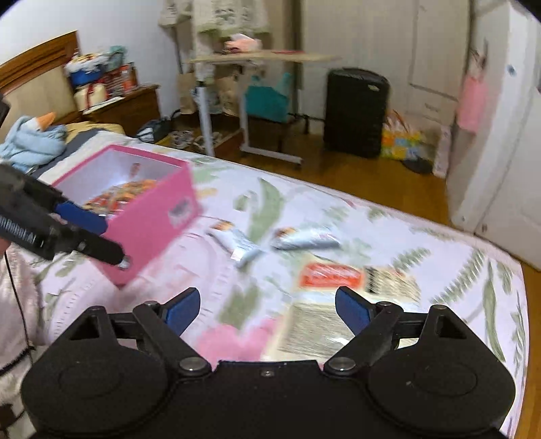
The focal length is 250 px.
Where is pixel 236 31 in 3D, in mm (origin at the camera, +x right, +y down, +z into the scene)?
(-185, -1212, 1134)

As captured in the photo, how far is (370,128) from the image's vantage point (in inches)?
51.83

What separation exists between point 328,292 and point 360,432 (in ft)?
0.832

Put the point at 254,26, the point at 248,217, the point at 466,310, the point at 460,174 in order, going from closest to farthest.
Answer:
the point at 466,310 < the point at 248,217 < the point at 460,174 < the point at 254,26

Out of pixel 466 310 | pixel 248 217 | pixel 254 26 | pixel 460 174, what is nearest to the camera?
pixel 466 310

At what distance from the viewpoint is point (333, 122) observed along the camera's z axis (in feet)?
4.605

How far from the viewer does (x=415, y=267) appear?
0.335m

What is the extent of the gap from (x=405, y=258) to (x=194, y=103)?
183.3cm

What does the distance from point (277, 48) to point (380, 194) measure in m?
1.228

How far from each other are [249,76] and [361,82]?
72.2cm

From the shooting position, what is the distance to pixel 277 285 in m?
0.334

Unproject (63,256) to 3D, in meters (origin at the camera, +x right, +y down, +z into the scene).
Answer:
(-0.413, 0.045, 0.387)

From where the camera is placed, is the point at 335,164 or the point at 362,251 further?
the point at 335,164

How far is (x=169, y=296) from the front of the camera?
1.081ft

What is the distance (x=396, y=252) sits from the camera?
362 mm

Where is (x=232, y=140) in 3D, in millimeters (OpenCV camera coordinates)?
(-194, -529, 1347)

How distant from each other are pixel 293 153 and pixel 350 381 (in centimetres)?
155.6

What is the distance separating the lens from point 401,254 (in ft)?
1.170

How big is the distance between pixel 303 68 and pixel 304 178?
78.8 centimetres

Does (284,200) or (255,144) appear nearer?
(284,200)

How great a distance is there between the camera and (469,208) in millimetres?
926

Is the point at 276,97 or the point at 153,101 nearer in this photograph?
the point at 153,101

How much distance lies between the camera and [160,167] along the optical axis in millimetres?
426
